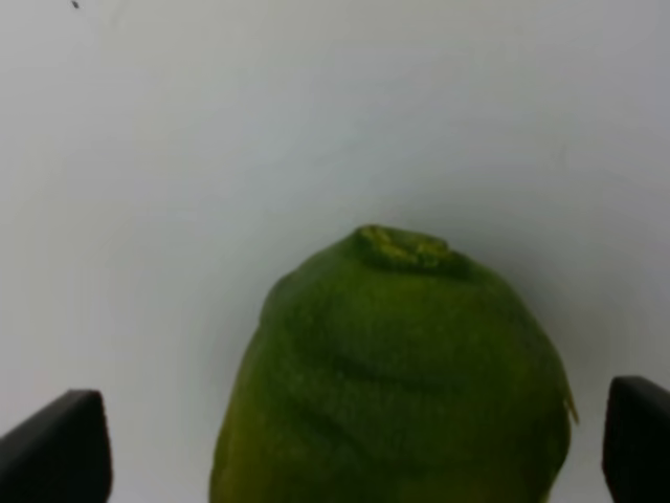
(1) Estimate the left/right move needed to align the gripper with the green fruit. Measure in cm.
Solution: right by 0.6
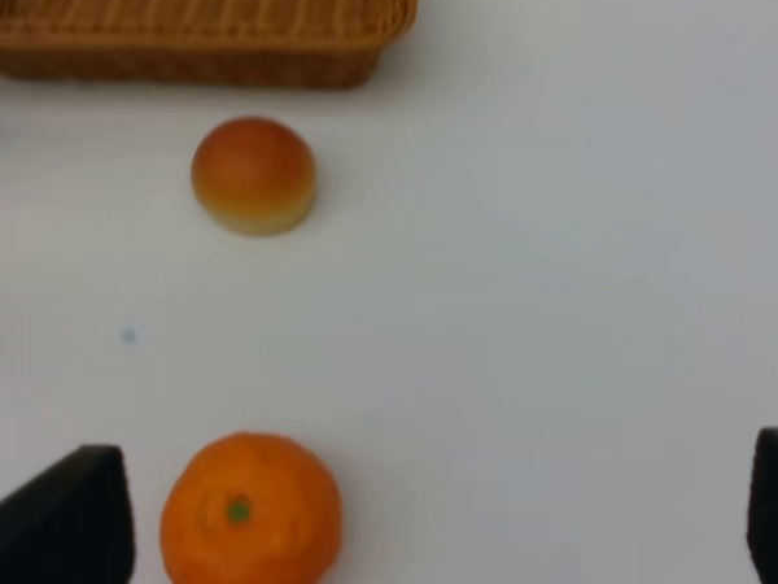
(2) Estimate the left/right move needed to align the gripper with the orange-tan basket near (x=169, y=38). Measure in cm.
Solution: left by 13.6
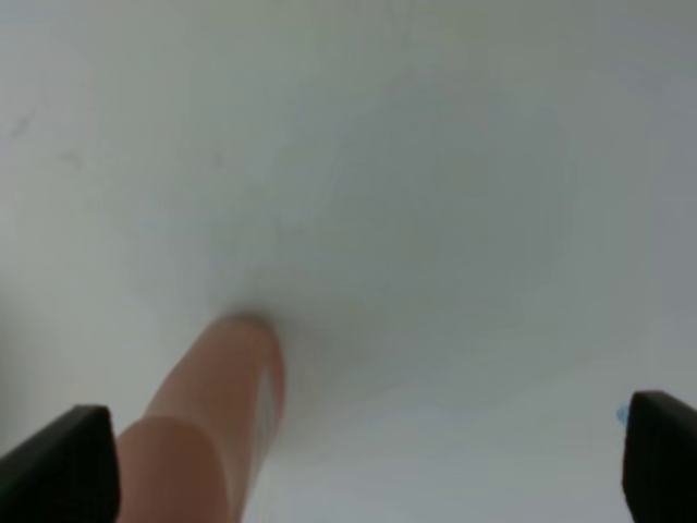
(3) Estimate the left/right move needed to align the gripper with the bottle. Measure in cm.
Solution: left by 4.0
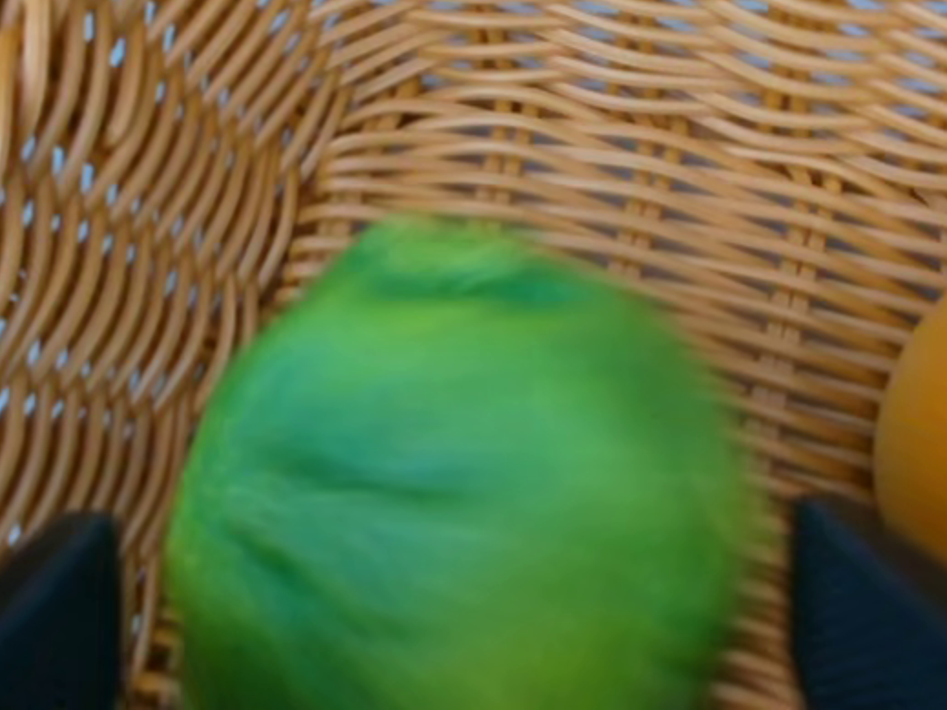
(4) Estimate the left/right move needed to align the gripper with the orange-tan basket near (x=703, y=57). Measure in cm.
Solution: right by 4.3
